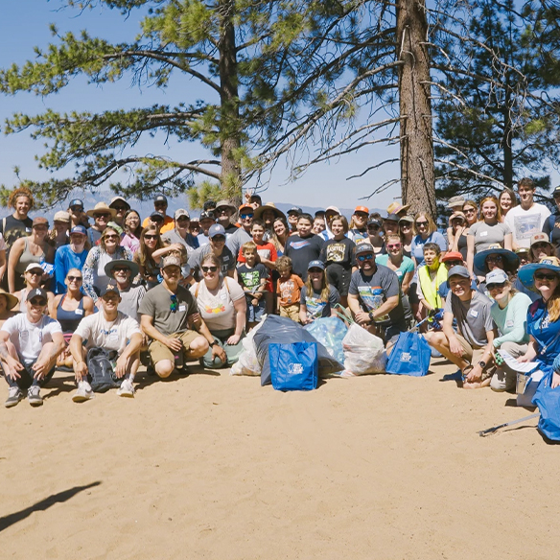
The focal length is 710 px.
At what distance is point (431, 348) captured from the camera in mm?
8456

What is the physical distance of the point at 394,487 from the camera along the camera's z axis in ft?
16.2

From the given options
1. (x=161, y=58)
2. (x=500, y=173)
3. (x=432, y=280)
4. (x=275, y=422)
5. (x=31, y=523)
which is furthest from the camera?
(x=500, y=173)

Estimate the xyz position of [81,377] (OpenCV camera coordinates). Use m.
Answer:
(-2.08, 1.01, 7.54)

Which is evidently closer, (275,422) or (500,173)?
(275,422)

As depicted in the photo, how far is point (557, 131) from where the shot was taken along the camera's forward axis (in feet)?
32.8

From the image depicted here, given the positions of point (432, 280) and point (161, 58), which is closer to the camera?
point (432, 280)

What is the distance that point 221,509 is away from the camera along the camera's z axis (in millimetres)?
4718

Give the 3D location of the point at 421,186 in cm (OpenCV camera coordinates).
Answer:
(214, -141, 1064)

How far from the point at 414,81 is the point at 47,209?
25.7 feet

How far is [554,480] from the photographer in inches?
190

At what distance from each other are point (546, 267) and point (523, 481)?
1978 millimetres

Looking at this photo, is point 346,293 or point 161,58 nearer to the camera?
point 346,293

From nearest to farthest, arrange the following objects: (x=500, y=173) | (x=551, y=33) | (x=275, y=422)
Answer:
(x=275, y=422) → (x=551, y=33) → (x=500, y=173)

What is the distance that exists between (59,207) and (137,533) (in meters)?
11.9

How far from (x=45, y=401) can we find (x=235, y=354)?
214cm

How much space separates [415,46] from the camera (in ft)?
35.1

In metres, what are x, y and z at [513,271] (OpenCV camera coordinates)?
(2.43, -0.09, 7.35)

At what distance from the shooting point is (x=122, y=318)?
794 centimetres

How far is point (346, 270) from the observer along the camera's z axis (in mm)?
8611

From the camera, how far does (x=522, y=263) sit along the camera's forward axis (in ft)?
26.0

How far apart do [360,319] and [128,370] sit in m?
2.64

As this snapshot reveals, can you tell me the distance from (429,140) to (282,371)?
16.5 ft
